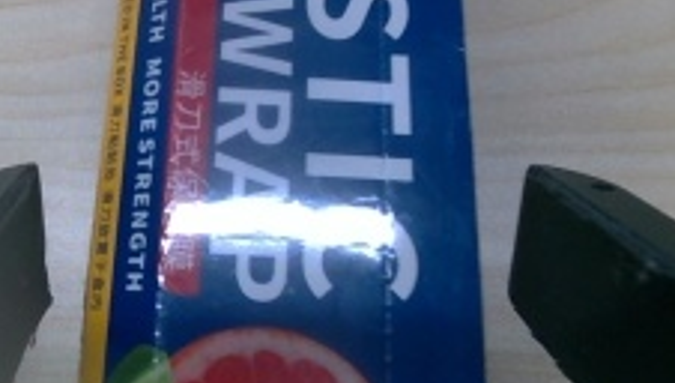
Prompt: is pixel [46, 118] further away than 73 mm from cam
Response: yep

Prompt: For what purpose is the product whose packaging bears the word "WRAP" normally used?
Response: It is normally used to cover or wrap food in order to keep it fresh.

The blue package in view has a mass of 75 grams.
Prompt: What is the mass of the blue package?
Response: 75 grams

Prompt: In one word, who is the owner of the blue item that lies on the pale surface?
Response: Unknown

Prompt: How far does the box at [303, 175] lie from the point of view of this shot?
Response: 84 mm

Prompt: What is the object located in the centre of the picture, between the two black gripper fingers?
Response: A box of plastic wrap.

